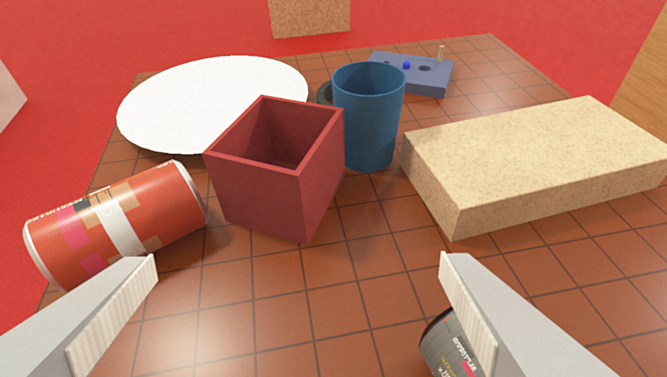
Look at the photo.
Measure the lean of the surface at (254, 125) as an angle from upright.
0 deg
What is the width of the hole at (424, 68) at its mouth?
19 millimeters
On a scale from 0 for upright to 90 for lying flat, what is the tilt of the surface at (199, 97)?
90 deg
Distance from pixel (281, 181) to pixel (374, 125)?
118 millimeters
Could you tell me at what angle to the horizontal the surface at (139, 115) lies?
22 deg
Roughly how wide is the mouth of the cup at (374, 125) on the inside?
68 millimeters
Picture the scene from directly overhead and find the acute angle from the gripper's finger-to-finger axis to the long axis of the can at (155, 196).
37 deg
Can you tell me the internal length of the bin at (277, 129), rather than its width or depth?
89 millimeters
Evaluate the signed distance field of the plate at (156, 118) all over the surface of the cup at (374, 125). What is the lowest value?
65 millimeters
